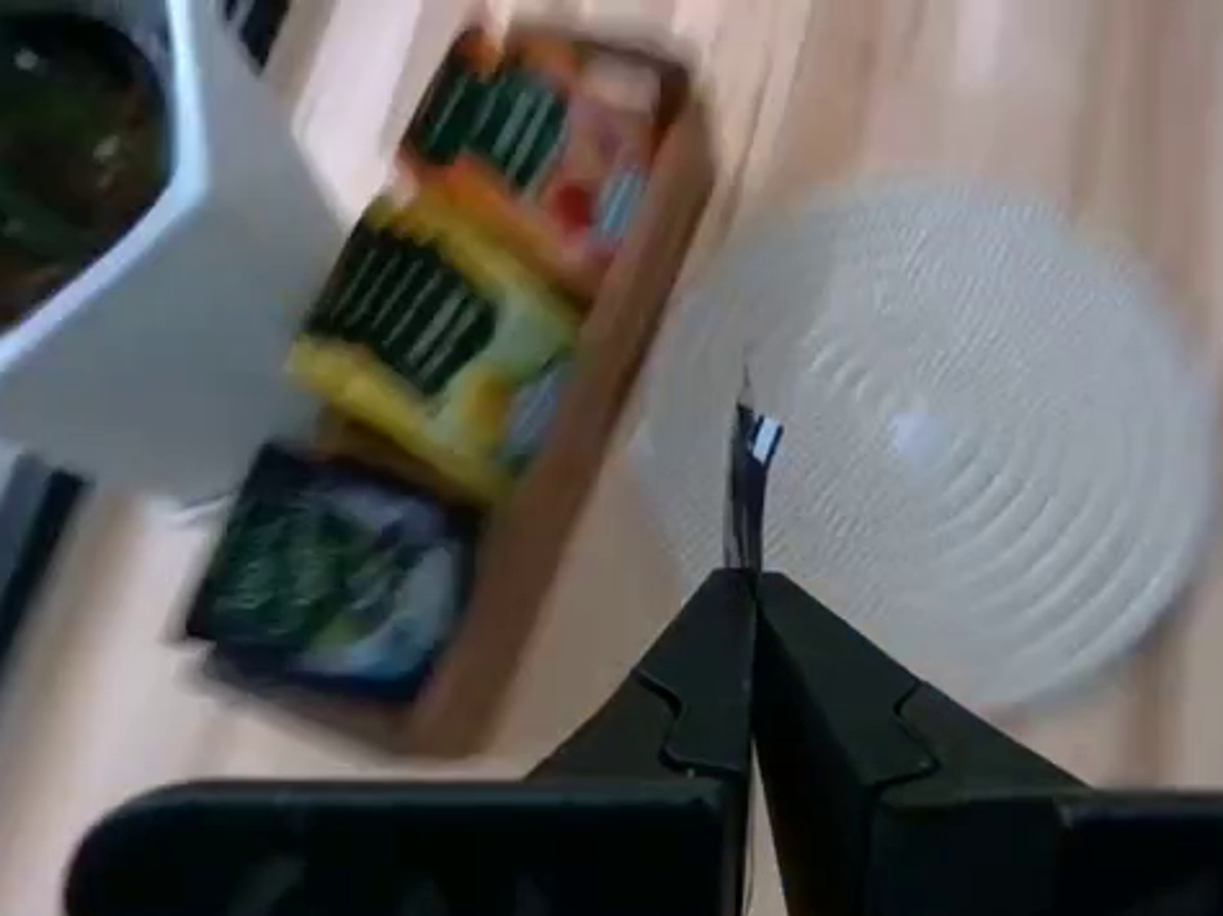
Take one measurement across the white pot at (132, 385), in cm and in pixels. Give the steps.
True size ~ 12.4 cm
Opposite edges: (41, 456), (274, 103)
Size in pixels = sqrt((274 - 41)**2 + (456 - 103)**2) = 423 px
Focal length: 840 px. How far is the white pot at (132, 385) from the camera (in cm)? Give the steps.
Distance from the camera = focal length * true size / size in pixels = 840 * 12.4 / 423 = 24.6 cm
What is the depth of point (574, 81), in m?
0.294
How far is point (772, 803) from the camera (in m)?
0.090
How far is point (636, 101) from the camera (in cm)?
29.9
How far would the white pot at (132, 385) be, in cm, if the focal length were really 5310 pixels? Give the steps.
Distance from the camera = focal length * true size / size in pixels = 5310 * 12.4 / 423 = 155.7 cm
